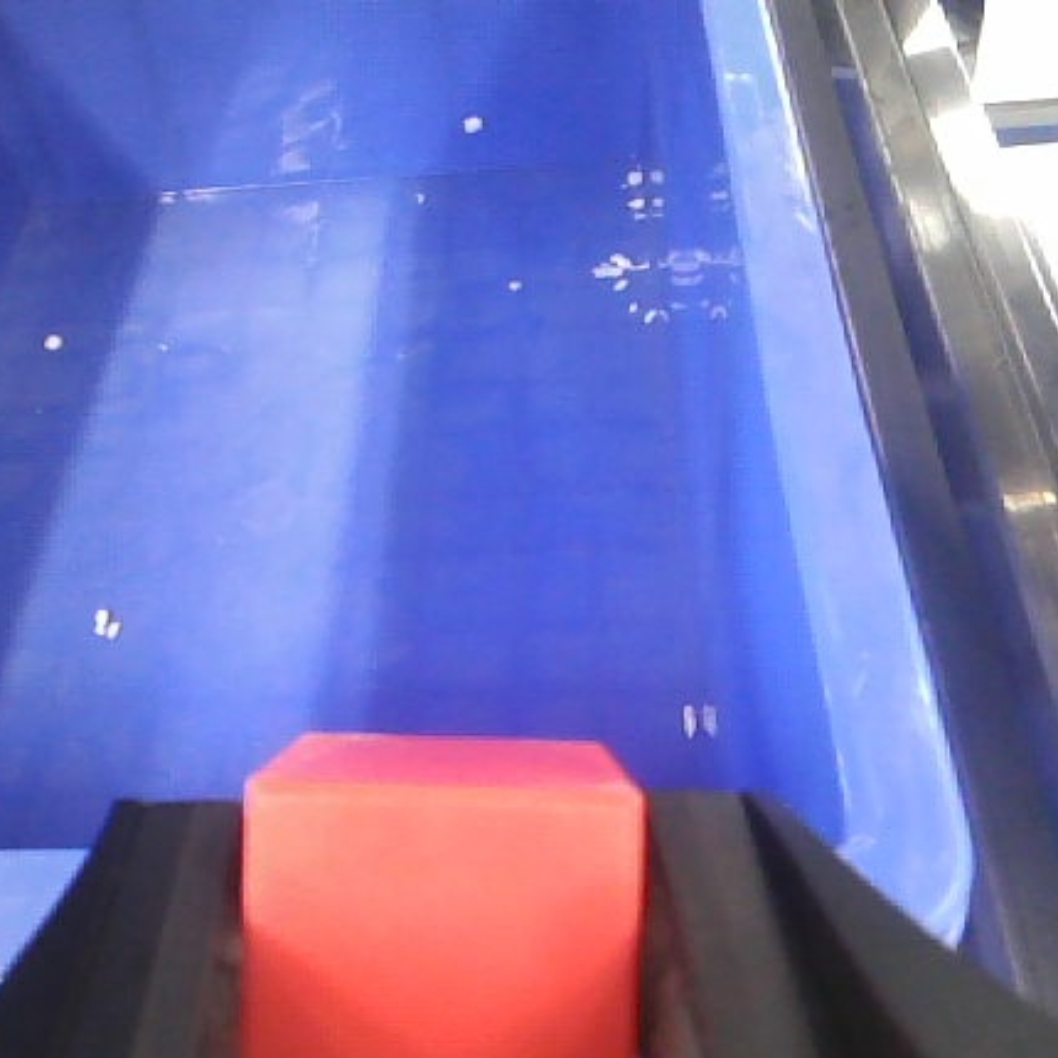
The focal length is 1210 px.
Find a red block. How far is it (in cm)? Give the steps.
Position in the image: (441, 886)
Endpoints: (246, 957), (635, 960)
Span in pixels = sqrt((635 - 246)^2 + (960 - 957)^2) = 389 px
True span ≈ 3.2 cm
Depth = focal length * true span / span in pixels = 1210 * 3.2 / 389 = 10.0 cm
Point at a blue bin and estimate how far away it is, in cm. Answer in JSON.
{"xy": [168, 387], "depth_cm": 52.1}
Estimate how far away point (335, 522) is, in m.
0.461
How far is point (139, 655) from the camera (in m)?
0.432
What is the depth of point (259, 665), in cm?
42.2
